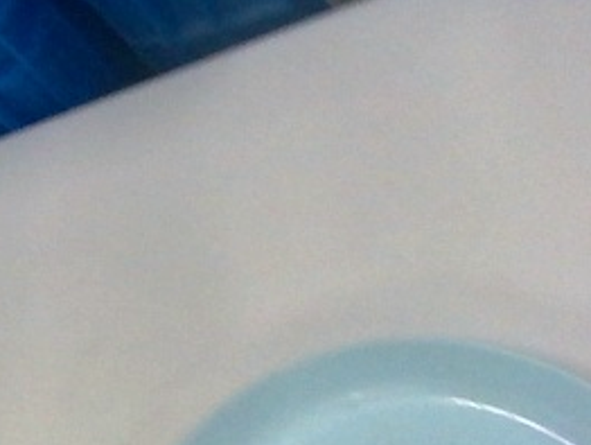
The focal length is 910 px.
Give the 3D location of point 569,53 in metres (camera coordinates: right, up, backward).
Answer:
(0.093, 0.059, -0.327)

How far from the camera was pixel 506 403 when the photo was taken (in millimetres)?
274

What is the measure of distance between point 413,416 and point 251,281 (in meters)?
0.080

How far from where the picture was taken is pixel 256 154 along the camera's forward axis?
0.360 m

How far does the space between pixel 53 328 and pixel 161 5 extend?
16.5 cm

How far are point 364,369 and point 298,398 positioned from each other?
2.3cm

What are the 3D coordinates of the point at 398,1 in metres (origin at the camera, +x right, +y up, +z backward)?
(0.040, 0.088, -0.367)

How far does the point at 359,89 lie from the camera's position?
35.4 cm

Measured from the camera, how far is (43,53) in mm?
422

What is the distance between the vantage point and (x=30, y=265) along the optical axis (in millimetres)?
378

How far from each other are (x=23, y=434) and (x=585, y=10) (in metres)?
0.258

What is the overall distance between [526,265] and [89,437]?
16.3 centimetres

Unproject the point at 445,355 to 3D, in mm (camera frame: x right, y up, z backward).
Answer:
(45, -41, -287)

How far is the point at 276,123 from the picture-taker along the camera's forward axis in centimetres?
36.3

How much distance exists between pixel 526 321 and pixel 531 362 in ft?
0.047

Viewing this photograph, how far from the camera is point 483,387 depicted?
0.278 metres

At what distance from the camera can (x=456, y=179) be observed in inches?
12.55

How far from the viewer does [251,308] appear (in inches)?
12.79
